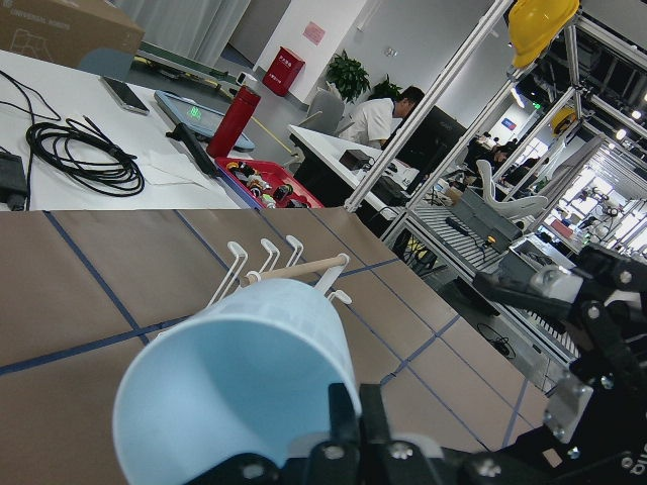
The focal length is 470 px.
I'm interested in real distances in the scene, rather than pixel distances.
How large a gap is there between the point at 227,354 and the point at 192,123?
130.9 centimetres

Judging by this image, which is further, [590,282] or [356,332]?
[356,332]

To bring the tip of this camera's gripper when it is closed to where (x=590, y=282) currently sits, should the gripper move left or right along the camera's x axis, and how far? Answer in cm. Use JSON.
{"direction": "right", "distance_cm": 9.9}

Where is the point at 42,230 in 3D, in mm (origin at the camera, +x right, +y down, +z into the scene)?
(-381, -18, 630)

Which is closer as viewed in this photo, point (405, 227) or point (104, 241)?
point (104, 241)

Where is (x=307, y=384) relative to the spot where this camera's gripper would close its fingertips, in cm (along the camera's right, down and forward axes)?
(-2.1, 0.6, 5.3)

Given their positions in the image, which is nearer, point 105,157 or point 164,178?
point 105,157

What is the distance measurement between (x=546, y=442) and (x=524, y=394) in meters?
1.059

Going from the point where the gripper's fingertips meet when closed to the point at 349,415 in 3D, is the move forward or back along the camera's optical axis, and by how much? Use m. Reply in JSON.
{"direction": "back", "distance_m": 0.026}

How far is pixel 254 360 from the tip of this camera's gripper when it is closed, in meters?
0.072

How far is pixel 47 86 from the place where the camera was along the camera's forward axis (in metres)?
1.121

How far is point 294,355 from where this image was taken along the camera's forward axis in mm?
217

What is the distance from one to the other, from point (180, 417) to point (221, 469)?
0.080 m

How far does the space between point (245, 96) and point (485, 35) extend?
2.187 feet

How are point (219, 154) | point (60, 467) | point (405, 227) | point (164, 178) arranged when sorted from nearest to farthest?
point (60, 467) → point (164, 178) → point (219, 154) → point (405, 227)

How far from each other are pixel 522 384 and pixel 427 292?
335 millimetres

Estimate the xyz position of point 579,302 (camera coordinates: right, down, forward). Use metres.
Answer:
(0.107, 0.025, 0.198)

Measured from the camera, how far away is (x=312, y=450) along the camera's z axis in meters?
0.116

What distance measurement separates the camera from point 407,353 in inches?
38.43

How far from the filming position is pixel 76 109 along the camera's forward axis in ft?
3.643

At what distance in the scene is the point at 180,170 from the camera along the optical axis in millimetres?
1182

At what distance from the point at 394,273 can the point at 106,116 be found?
0.849 meters

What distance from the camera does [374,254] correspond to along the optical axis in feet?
4.319

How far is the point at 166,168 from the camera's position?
1148 millimetres

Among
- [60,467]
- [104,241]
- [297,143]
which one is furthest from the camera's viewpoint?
[297,143]

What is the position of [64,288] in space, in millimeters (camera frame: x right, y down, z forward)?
(-322, 54, 576)

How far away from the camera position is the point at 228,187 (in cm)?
125.3
